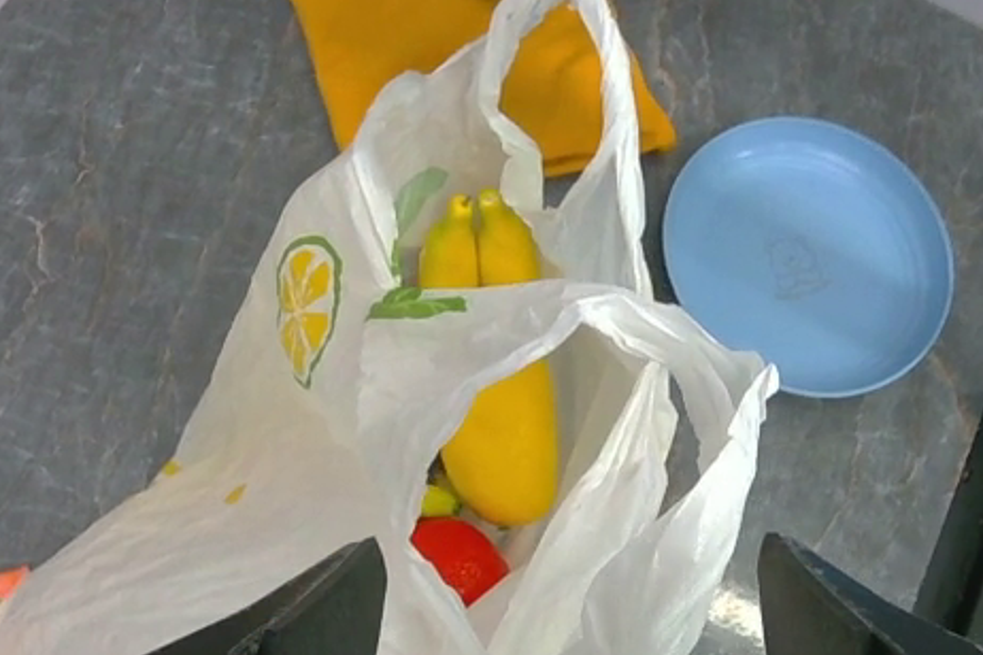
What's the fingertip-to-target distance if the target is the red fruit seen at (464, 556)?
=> 27.6 centimeters
